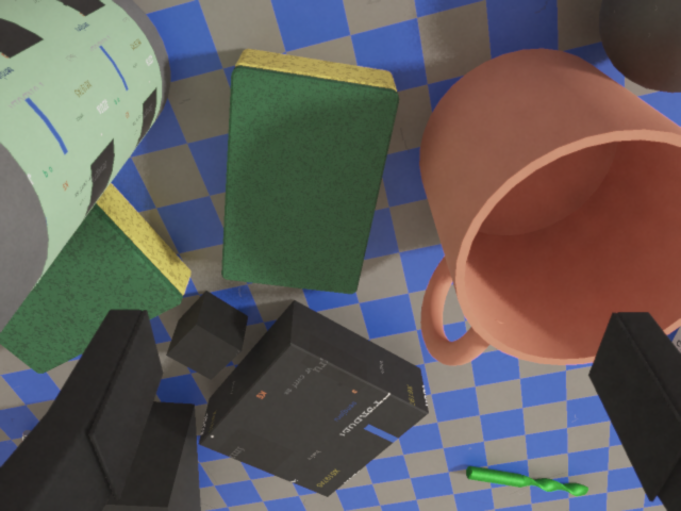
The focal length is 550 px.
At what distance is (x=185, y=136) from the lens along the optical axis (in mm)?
247

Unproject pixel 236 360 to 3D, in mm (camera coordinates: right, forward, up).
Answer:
(-61, 325, -62)

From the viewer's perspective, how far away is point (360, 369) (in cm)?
29.1

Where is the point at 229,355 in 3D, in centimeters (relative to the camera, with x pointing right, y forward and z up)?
(-5.7, 28.5, -5.1)

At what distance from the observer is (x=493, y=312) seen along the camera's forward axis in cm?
21.4

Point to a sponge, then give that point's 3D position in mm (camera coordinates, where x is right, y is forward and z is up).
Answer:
[303, 169], at (-15, 223, 35)

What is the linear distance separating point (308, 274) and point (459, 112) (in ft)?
0.314

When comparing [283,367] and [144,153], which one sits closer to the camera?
[144,153]

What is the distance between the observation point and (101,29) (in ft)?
0.598

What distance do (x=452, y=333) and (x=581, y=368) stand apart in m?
0.086

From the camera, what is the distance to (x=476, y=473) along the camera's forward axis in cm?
37.8

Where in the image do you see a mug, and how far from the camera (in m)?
(558, 217), 0.269 m

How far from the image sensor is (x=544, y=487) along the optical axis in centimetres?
38.7

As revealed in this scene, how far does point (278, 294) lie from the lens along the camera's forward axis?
0.298 meters

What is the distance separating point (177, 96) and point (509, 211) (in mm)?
161

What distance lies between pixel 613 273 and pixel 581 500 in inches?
10.30

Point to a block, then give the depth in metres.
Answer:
[209, 335], 0.277 metres

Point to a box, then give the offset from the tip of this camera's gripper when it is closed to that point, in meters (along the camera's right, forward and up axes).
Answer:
[313,402], offset (-0.024, 0.158, -0.057)

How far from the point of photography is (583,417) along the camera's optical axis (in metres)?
0.358

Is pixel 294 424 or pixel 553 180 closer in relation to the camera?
pixel 553 180

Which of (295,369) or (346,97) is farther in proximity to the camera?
(295,369)
